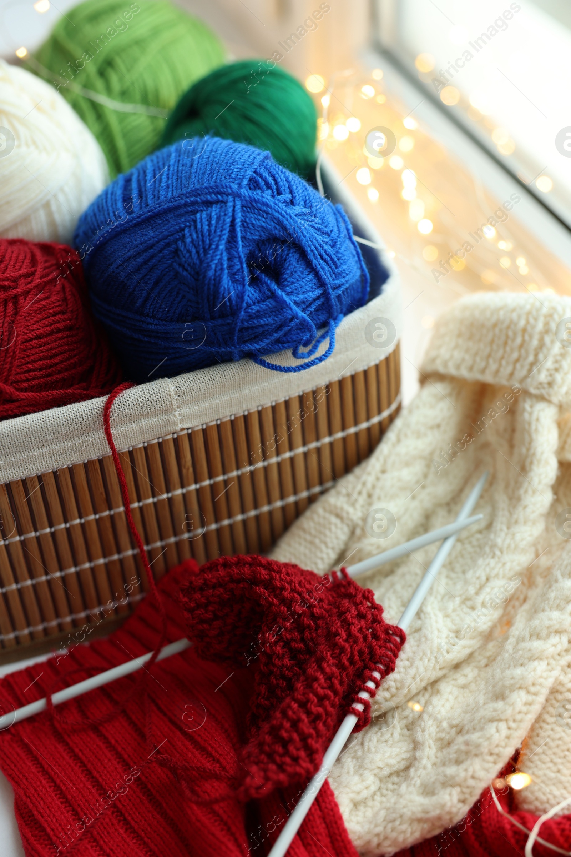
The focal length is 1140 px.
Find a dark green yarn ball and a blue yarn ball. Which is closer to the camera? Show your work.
Dark green yarn ball: pixel (251, 113), depth ≈ 58.0 cm
Blue yarn ball: pixel (218, 260), depth ≈ 49.1 cm
Compare the depths: 49.1 < 58.0
Closer: blue yarn ball
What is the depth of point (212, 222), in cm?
49.5
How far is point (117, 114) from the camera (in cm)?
62.4
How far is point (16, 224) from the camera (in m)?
0.550
